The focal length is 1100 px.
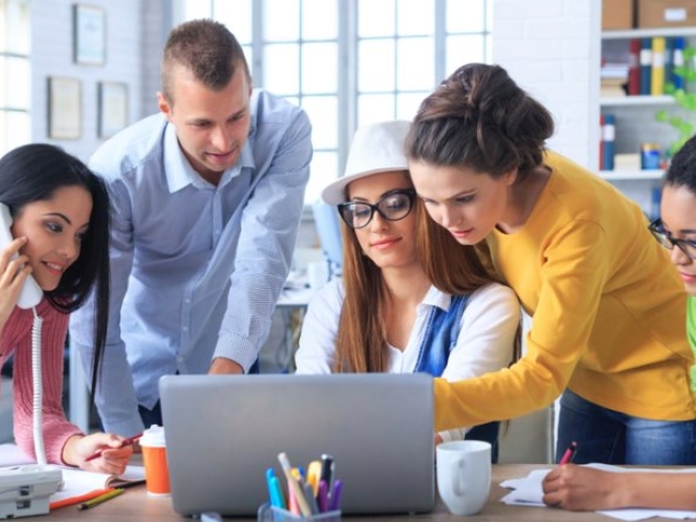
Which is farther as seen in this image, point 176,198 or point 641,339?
point 176,198

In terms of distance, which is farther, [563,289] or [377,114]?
[377,114]

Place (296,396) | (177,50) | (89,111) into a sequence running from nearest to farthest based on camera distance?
(296,396)
(177,50)
(89,111)

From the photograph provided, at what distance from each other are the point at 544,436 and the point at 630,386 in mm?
191

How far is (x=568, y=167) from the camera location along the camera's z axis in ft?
6.19

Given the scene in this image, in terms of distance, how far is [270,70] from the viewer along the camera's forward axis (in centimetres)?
802

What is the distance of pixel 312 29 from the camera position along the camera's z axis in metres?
7.97

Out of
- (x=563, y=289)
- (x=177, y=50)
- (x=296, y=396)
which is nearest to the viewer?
(x=296, y=396)

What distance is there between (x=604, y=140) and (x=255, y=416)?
17.9 ft

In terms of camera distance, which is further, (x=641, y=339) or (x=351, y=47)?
(x=351, y=47)

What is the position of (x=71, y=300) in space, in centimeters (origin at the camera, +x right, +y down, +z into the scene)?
(-52, 7, 208)

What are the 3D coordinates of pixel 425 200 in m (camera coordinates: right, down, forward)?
(0.13, -0.10, 1.79)

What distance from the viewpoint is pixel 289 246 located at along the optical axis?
2.51 meters

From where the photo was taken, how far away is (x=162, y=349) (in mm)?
2702

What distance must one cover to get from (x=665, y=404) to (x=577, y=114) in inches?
98.2

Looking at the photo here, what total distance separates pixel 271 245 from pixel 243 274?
4.0 inches

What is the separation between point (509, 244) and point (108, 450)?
76 cm

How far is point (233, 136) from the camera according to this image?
225cm

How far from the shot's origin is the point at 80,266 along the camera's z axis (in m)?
2.06

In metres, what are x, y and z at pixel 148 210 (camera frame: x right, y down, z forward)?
(-0.45, -0.11, 2.49)

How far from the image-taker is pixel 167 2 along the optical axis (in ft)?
26.5

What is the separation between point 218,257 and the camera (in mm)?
2585

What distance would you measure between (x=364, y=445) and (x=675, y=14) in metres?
5.54
